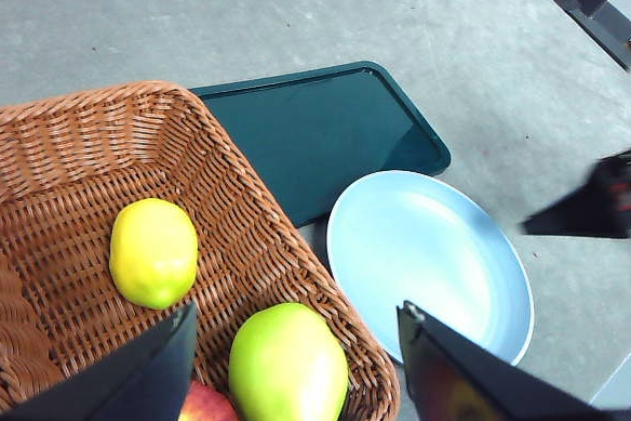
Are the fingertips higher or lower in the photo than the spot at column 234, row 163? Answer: Lower
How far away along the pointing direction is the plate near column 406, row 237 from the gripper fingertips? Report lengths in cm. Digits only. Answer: 31.4
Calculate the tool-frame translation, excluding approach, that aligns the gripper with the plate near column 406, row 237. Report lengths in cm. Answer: 10.2 to the right, 10.7 down
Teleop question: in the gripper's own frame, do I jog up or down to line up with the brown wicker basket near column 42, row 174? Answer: down
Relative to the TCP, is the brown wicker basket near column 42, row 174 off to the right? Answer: No
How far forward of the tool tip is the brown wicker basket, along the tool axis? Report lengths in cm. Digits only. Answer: 22.2
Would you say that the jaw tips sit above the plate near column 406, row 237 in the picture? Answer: No
